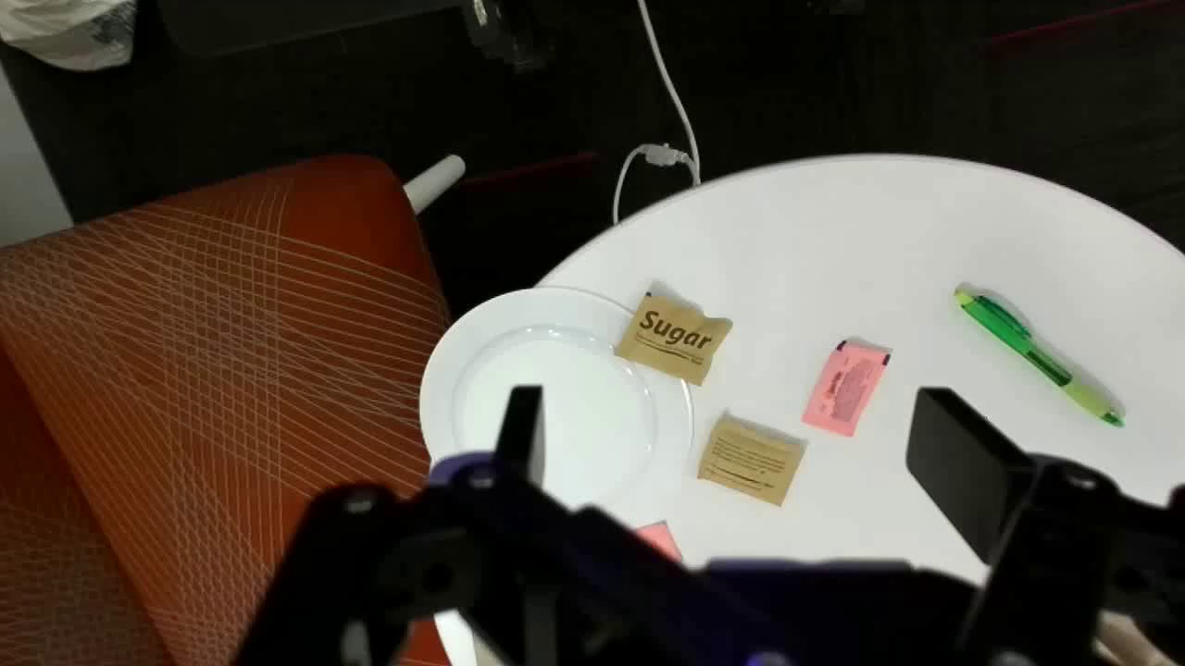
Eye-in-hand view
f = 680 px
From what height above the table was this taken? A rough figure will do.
42 cm
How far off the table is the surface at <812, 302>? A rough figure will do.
0 cm
